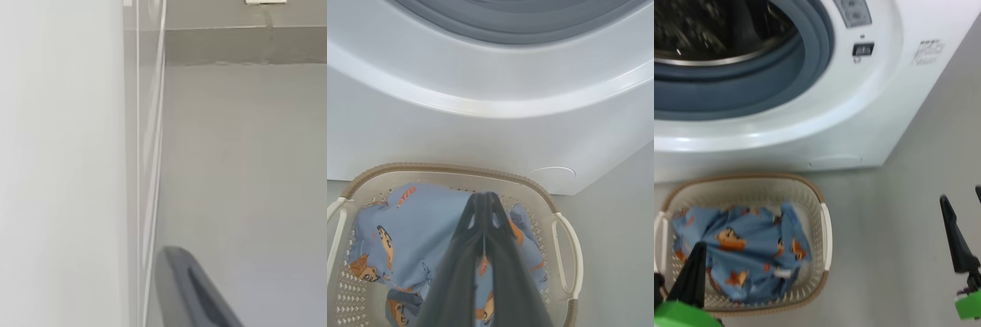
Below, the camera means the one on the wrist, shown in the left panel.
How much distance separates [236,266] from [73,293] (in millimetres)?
364

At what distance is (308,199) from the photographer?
0.724 meters

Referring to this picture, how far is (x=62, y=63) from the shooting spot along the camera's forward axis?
20.3 cm

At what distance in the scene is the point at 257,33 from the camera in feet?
3.167

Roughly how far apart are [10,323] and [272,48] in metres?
0.782

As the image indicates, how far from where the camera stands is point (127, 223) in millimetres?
260

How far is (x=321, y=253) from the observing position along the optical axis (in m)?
0.649

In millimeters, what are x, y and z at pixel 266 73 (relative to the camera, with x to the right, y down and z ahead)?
(173, -156, 986)

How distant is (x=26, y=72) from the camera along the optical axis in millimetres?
205

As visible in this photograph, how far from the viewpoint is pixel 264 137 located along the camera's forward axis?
0.830 meters

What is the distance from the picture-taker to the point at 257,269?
2.048 feet

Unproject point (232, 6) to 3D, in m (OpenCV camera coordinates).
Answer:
(0.121, -0.286, 1.021)

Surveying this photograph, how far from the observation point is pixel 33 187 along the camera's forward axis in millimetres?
243

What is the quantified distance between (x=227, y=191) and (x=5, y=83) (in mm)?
544

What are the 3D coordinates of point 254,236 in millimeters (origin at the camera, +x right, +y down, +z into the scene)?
(105, 88, 665)
